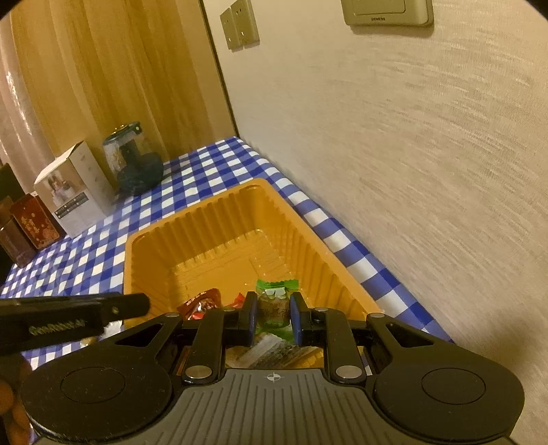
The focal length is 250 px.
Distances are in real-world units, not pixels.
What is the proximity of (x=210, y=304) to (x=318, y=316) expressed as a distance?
20.0cm

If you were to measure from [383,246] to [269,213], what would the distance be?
14.7cm

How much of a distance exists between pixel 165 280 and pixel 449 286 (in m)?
0.332

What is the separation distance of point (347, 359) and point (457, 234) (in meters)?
0.155

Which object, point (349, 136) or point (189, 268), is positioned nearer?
point (349, 136)

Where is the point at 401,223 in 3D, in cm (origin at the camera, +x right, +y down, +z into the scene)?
(12.0, -1.2, 22.0)

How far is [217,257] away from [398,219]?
23.5 centimetres

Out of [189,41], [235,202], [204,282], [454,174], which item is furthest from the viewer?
[189,41]

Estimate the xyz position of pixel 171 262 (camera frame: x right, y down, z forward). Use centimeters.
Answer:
(-14.5, 3.6, 34.3)

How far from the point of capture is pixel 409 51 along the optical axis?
120 mm

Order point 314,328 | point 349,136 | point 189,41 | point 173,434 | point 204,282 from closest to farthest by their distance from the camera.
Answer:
point 173,434, point 314,328, point 349,136, point 204,282, point 189,41

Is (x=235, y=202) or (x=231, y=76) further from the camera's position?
(x=231, y=76)

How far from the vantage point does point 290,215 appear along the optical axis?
0.277m

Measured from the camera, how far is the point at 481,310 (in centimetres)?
14.8

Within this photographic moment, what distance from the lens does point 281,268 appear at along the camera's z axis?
30.7 centimetres

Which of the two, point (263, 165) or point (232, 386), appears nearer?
point (232, 386)

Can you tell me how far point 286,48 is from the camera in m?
0.254

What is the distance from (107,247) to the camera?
43.0cm

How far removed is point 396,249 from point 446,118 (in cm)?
15.0

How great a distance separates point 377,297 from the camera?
9.81 inches

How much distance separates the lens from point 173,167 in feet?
2.018

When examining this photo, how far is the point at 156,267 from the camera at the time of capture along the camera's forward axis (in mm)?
324

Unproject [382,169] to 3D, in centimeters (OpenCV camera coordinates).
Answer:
(10.0, -6.2, 21.4)
